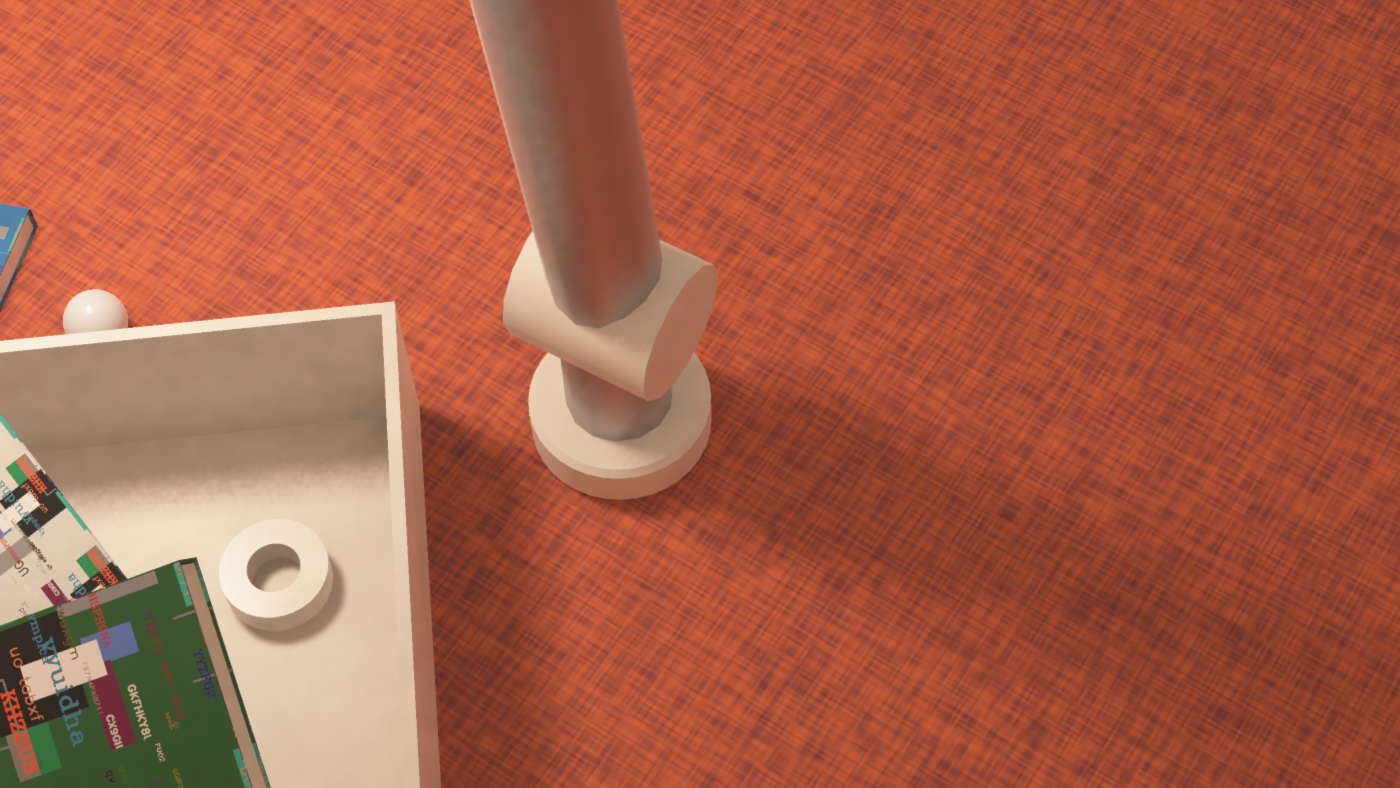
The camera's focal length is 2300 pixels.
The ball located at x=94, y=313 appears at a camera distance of 143 centimeters.
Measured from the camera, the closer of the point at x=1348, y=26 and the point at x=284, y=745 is the point at x=284, y=745.
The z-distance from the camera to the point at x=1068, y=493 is 140 centimeters.
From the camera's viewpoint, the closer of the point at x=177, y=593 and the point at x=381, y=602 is the point at x=177, y=593.
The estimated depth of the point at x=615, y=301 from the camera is 124 centimeters.
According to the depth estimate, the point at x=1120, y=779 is 131 centimeters from the camera.
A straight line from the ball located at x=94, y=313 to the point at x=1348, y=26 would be 86 centimeters long.
